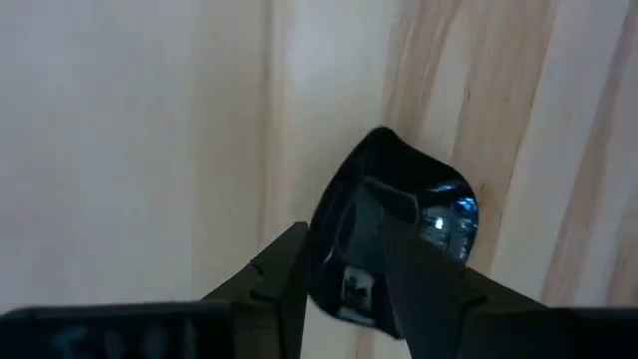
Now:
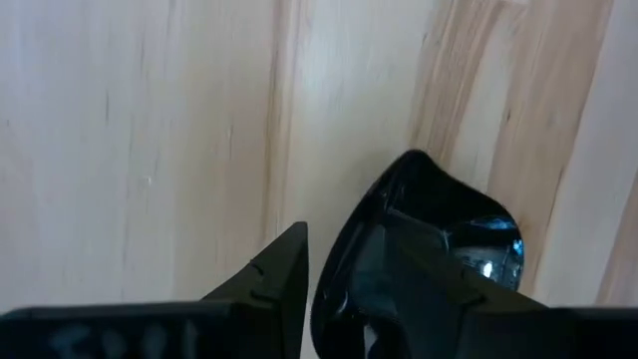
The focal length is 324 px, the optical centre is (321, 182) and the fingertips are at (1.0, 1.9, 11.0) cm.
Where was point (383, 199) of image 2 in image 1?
[359, 168]
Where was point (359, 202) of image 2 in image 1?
[339, 174]
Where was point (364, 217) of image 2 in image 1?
[344, 179]
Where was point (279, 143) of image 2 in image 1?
[273, 130]
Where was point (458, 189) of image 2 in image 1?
[423, 160]
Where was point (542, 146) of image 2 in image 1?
[500, 120]
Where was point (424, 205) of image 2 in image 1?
[393, 173]
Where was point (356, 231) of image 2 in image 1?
[337, 190]
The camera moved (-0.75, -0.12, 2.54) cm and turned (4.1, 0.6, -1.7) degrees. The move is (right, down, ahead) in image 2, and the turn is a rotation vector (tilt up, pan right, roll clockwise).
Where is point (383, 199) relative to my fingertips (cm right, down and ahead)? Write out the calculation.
Match in image 1: (359, 168)
Lens distortion: small
With the camera's turn undone = (359, 168) rotated by (-4.1, -0.6, 1.7) degrees = (356, 192)
Parallax in x = 356 - 383 = -27 px
Pixels from centre = 356 - 321 = 35 px
Depth = (focal length × move right - pixels from centre × move ahead) / parallax = (324 × (-0.75) - 35 × 2.54) / (-27) = (-243 - 88.9) / (-27) = -331.9 / (-27) = 12.3 cm
Right of the camera = (x - centre x) × depth / focal length = (383 - 321) × 12.3 / 324 = 2.4 cm
Down from the camera = (y - centre y) × depth / focal length = (199 - 182) × 12.3 / 324 = 0.6 cm
Offset = (right, down, depth) - fingertips = (2.4, 0.6, 12.3) - (1.0, 1.9, 11.0) = (1.4, -1.3, 1.3) cm
Between the fingers? no
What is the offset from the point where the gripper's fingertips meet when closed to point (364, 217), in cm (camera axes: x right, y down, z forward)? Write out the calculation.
Match in image 1: (344, 179)
Lens distortion: small
With the camera's turn undone = (344, 179) rotated by (-4.1, -0.6, 1.7) degrees = (340, 203)
Parallax in x = 340 - 364 = -24 px
Pixels from centre = 340 - 321 = 19 px
Depth = (focal length × move right - pixels from centre × move ahead) / parallax = (324 × (-0.75) - 19 × 2.54) / (-24) = (-243 - 48.26) / (-24) = -291.26 / (-24) = 12.1 cm
Right of the camera = (x - centre x) × depth / focal length = (364 - 321) × 12.1 / 324 = 1.6 cm
Down from the camera = (y - centre y) × depth / focal length = (217 - 182) × 12.1 / 324 = 1.3 cm
Offset = (right, down, depth) - fingertips = (1.6, 1.3, 12.1) - (1.0, 1.9, 11.0) = (0.6, -0.6, 1.1) cm
Between the fingers? maybe
